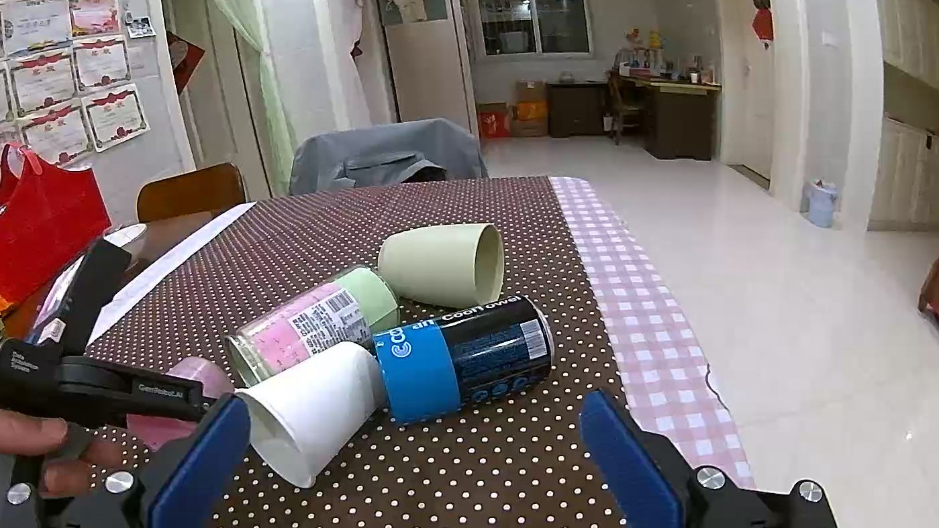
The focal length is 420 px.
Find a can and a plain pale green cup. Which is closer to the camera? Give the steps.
Can: at (452, 361), depth: about 24.8 cm
Plain pale green cup: at (452, 264), depth: about 35.1 cm
Comparison: 24.8 < 35.1
Closer to the camera: can
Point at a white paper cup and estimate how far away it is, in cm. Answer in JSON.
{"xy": [310, 409], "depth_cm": 22.5}
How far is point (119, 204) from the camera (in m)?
1.192
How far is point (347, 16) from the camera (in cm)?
239.5
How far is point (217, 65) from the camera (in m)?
2.083
